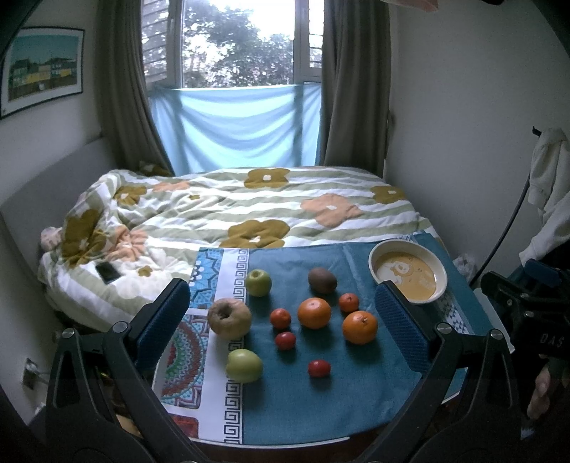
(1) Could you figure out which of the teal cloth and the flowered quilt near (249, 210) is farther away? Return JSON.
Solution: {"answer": "flowered quilt"}
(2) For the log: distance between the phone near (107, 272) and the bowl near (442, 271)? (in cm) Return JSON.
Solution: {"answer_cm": 109.4}
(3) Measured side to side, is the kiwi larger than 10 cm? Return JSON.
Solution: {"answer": false}
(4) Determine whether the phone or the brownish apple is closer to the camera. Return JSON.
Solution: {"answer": "brownish apple"}
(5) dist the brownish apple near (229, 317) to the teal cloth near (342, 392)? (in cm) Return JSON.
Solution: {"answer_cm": 21.3}
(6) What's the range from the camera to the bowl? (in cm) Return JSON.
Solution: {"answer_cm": 40.0}
